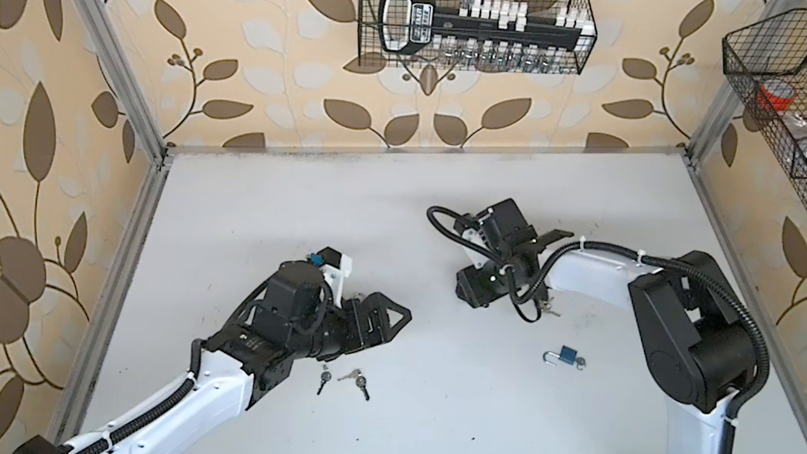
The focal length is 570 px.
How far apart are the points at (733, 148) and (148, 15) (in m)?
1.167
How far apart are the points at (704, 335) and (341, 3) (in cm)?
75.9
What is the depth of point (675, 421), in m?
0.592
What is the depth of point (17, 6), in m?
0.835
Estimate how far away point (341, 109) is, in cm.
118.7
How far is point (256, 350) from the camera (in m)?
0.615
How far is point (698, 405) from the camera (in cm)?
54.3
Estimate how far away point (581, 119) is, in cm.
120.5
